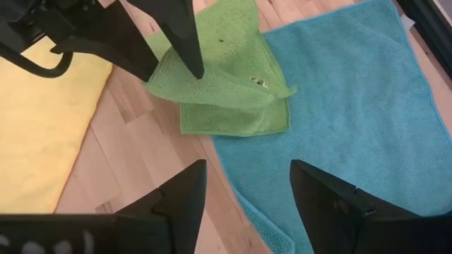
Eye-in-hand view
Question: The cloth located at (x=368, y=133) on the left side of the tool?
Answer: No

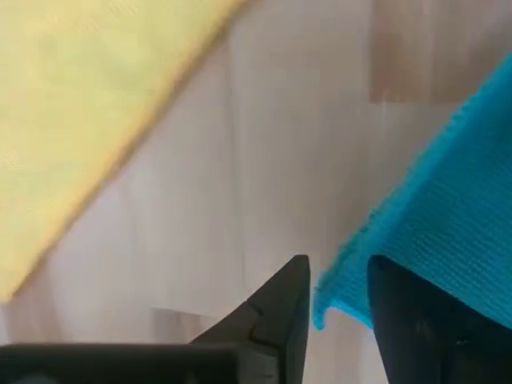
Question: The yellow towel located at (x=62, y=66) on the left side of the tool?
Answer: Yes

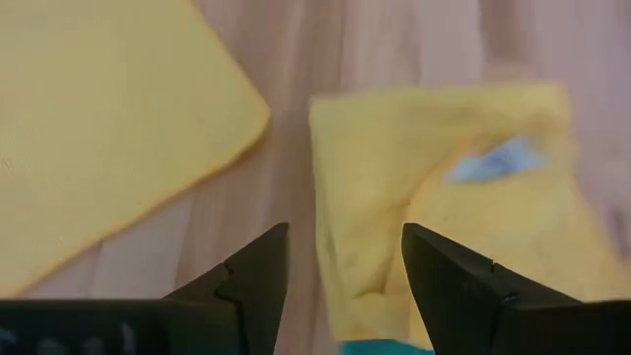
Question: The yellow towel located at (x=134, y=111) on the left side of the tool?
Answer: Yes

